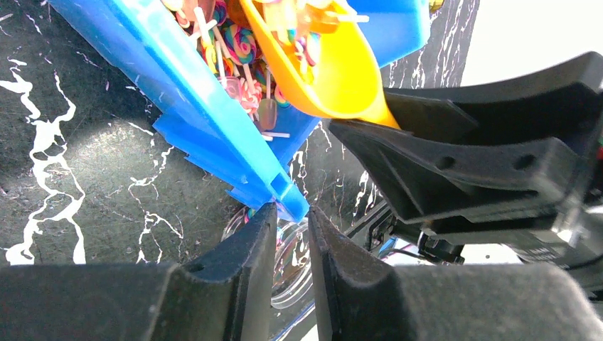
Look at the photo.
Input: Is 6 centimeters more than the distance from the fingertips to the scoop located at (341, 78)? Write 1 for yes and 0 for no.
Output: 0
